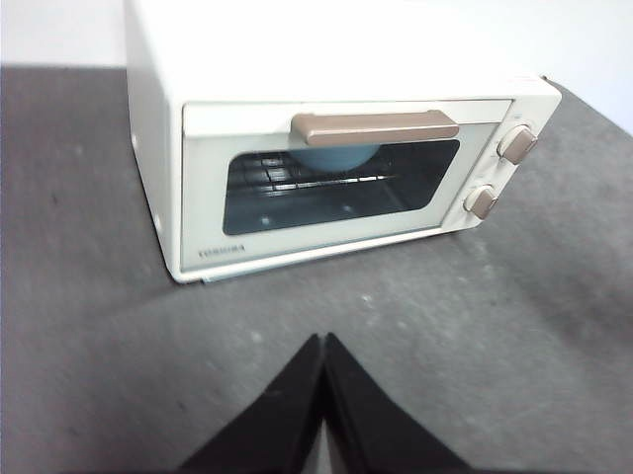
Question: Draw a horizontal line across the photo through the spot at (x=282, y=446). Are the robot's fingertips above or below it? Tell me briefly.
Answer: In the photo, the robot's fingertips are above the spot at (x=282, y=446).

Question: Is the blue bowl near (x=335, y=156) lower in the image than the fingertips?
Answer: No.

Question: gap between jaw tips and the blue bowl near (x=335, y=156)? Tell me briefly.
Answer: The blue bowl near (x=335, y=156) is 298 mm away.

